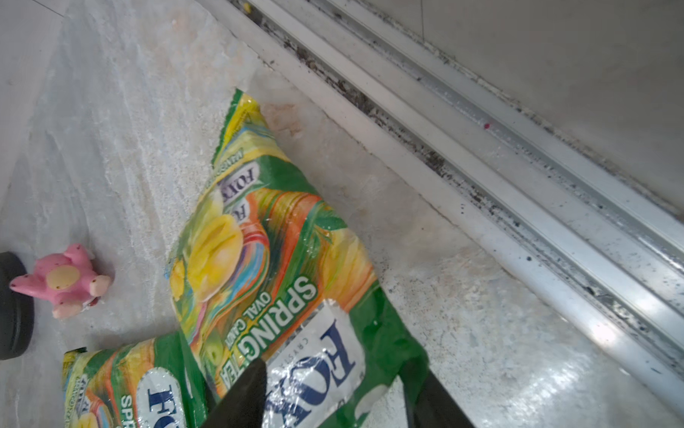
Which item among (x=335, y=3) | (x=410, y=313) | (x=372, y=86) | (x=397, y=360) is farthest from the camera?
(x=335, y=3)

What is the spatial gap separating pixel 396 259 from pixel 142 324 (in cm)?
21.8

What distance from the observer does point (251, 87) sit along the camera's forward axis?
171 millimetres

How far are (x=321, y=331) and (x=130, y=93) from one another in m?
0.24

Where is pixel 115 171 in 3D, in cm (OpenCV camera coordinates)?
(-19.8, -3.5, 21.9)

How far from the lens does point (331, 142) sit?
0.497 feet

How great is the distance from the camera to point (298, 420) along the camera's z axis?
10.6 centimetres

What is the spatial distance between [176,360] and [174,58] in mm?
209

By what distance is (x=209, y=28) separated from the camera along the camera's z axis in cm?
18.5

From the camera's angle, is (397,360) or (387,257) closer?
(397,360)

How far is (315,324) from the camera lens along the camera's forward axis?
0.371ft

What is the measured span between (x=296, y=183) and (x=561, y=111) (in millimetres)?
131

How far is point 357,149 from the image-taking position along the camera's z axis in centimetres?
14.6

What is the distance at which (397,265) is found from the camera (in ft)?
0.45

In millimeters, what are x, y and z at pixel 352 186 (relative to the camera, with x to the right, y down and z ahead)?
(5, -14, 147)

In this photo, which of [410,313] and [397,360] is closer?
[397,360]

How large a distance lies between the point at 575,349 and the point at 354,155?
132 millimetres

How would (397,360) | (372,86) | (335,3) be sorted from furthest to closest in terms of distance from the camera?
(335,3) → (372,86) → (397,360)

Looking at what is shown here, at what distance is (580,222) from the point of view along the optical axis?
4.79 inches

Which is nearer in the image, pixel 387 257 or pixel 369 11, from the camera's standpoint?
pixel 387 257

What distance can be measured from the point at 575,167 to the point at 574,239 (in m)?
0.03

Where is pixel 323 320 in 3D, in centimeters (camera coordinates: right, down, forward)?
(-0.8, 4.5, 11.3)

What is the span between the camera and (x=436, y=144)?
14.6 cm
